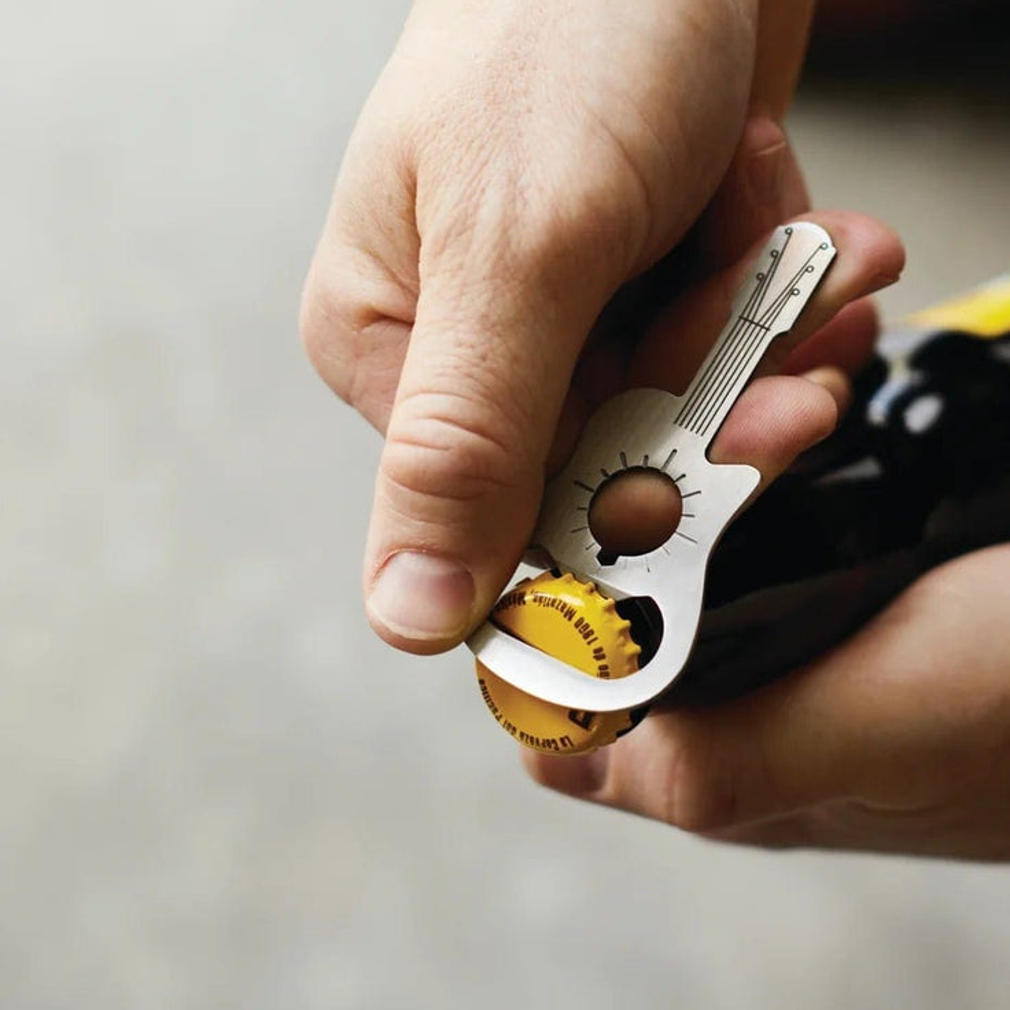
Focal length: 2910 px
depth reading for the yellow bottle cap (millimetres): 498
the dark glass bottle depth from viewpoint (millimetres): 620
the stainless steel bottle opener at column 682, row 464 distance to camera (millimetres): 524
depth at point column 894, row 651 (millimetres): 563
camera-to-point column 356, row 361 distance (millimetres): 556
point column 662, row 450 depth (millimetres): 527
